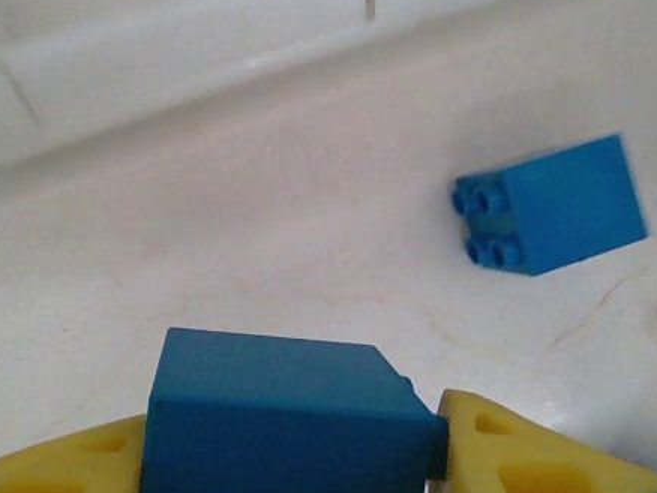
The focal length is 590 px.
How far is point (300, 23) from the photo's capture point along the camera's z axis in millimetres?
146

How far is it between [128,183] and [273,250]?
0.049 meters

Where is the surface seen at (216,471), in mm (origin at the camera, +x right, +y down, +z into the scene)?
(-14, 28, 75)

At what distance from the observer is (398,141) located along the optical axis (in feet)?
0.632

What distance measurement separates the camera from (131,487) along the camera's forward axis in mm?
69

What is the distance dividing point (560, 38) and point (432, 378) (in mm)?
122

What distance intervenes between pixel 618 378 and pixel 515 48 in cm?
11.8

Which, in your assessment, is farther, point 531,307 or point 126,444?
point 531,307

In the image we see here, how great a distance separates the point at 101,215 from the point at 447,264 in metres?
0.112

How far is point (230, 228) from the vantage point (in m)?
0.183

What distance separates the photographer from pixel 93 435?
8.0 centimetres

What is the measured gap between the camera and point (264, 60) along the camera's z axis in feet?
0.492

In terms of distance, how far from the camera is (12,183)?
168mm

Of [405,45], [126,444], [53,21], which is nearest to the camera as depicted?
[126,444]

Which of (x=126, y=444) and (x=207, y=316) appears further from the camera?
(x=207, y=316)

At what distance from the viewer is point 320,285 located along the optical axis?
189 millimetres

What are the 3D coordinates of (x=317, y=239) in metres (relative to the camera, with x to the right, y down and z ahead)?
(-0.004, -0.002, 0.188)

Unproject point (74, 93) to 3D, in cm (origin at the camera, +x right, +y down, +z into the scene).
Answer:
(-6.1, -3.7, 13.5)

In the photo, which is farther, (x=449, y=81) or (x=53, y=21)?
(x=449, y=81)

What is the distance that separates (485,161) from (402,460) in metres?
0.139

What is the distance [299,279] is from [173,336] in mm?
89

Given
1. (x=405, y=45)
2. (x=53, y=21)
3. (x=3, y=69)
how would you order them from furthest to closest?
1. (x=405, y=45)
2. (x=53, y=21)
3. (x=3, y=69)

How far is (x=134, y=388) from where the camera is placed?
17.8 cm
